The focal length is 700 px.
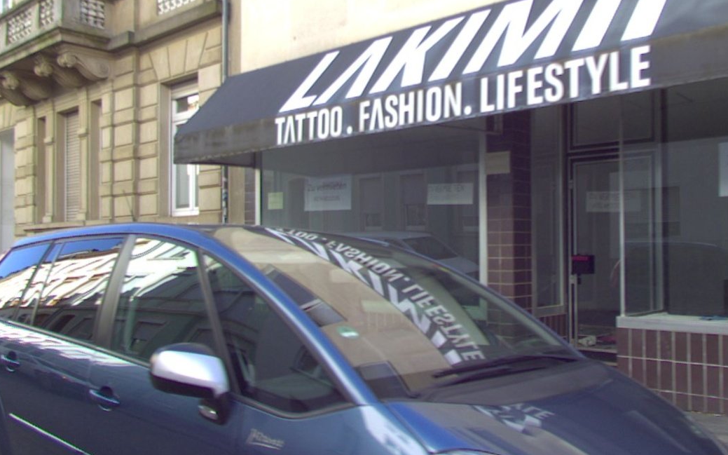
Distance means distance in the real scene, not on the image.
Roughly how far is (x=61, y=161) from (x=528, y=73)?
424 inches

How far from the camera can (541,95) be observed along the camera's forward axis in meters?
5.23

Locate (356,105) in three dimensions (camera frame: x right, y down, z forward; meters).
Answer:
(-0.06, -1.09, 6.48)

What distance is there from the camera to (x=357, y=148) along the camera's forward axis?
10.8m

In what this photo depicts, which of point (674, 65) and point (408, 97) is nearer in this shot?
point (674, 65)

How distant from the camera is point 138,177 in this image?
11.5m

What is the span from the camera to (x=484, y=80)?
560 centimetres

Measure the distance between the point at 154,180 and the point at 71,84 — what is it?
2.80 meters

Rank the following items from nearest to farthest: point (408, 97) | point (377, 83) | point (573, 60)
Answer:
point (573, 60), point (408, 97), point (377, 83)

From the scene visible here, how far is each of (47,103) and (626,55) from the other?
38.5 ft

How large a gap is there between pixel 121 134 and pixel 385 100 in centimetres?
683

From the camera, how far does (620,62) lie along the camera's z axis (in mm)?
4844

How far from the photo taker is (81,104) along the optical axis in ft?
41.4

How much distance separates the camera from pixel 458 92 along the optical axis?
5.73 metres

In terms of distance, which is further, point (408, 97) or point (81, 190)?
point (81, 190)

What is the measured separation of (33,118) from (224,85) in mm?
6974

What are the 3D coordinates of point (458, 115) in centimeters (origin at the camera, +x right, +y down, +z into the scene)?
(78, -89, 573)

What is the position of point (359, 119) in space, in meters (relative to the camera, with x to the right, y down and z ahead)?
(-0.03, -0.96, 6.44)

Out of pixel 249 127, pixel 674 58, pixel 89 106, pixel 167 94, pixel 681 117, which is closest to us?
pixel 674 58

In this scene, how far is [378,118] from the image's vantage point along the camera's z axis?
6.34 m

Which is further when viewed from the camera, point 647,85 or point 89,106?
point 89,106

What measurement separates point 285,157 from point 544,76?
5.16 metres

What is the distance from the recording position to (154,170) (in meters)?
11.2
